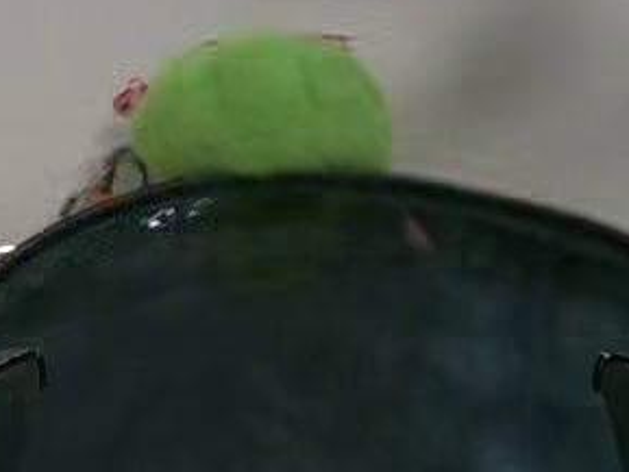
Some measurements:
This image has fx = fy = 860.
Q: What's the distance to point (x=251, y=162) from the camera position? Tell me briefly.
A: Point (x=251, y=162) is at a depth of 185 millimetres.
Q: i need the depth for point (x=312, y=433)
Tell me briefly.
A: Point (x=312, y=433) lies at roughly 152 millimetres from the camera.
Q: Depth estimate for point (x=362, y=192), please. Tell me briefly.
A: The distance from the camera to point (x=362, y=192) is 187 millimetres.
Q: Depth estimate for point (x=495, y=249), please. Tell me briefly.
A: The estimated depth of point (x=495, y=249) from the camera is 183 millimetres.
